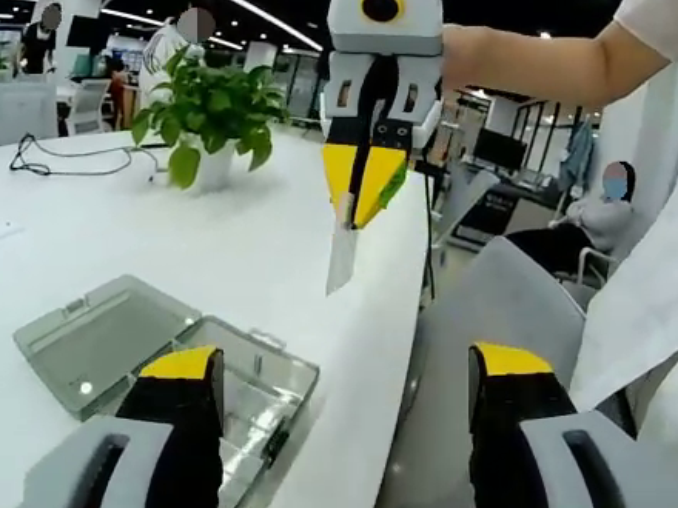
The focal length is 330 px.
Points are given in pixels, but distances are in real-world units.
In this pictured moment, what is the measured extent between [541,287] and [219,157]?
64.5cm

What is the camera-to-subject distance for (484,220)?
9.037 ft

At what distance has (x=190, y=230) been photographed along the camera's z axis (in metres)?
0.501

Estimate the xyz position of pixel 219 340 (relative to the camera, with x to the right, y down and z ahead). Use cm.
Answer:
(-10.7, 8.1, 27.4)

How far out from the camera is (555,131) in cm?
401.5

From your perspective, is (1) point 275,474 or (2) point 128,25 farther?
(2) point 128,25

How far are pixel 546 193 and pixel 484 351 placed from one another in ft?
10.404

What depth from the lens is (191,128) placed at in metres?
0.565

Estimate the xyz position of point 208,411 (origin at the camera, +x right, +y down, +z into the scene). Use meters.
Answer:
(-0.035, 0.045, 0.077)

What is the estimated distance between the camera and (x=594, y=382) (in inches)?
4.76

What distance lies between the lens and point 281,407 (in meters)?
0.219

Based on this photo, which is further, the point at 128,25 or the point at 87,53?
the point at 128,25

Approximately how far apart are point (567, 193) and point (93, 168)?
3097 millimetres

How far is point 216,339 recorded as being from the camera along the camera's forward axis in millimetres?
274

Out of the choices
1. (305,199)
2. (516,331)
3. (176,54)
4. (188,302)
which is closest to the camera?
(516,331)

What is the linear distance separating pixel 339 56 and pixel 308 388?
0.809ft

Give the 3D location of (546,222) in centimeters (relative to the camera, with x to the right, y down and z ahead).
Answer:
(181.5, -21.8, 242.3)

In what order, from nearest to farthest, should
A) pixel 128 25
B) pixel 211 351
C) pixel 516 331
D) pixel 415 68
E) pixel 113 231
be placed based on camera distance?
1. pixel 211 351
2. pixel 415 68
3. pixel 516 331
4. pixel 113 231
5. pixel 128 25

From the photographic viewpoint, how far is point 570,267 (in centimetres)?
156.0

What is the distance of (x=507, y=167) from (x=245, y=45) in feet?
16.690

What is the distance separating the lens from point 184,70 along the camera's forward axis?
55.9 cm

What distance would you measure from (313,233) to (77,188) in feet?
1.667

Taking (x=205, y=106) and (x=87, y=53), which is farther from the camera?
(x=87, y=53)
